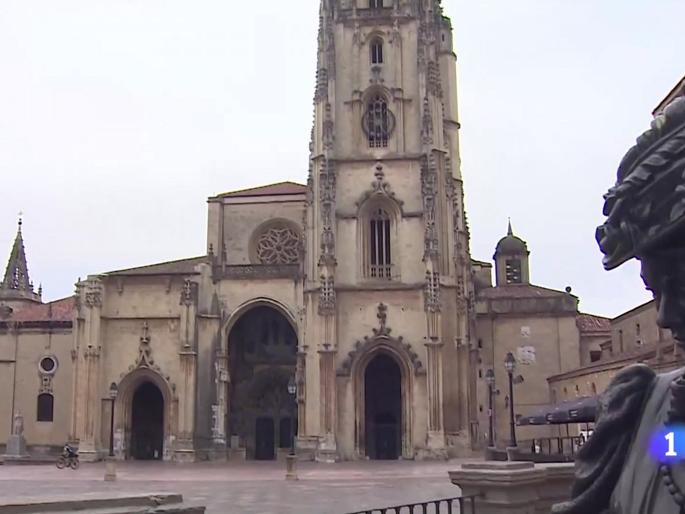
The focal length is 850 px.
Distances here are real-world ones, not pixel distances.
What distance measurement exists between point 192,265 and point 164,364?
6.94 m

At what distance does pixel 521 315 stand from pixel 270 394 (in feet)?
55.2

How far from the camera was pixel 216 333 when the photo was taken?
43.8 m

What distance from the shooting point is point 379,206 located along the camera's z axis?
1737 inches

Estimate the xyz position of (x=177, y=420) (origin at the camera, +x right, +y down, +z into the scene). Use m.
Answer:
(-8.36, 8.29, 42.60)

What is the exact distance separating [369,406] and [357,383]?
6.66 ft

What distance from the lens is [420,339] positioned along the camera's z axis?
4163cm

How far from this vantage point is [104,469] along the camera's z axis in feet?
119

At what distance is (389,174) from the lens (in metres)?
43.8

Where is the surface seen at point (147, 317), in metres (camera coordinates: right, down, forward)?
(-10.41, 3.22, 44.74)

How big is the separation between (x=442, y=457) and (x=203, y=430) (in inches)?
476

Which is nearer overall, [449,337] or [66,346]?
[449,337]

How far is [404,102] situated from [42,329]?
25.5 metres

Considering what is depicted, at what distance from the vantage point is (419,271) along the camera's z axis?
4257 centimetres

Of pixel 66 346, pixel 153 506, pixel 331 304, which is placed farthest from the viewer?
pixel 66 346

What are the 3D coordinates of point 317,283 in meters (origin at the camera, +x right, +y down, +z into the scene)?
(-1.26, 1.33, 42.20)

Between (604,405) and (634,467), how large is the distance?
0.24m

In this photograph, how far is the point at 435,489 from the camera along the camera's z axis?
72.6 ft

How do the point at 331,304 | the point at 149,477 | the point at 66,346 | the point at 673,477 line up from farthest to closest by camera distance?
the point at 66,346
the point at 331,304
the point at 149,477
the point at 673,477

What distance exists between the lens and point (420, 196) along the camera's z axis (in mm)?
43199

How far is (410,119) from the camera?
44.6 meters

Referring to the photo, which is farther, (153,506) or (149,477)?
(149,477)

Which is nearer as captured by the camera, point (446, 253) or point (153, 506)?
point (153, 506)
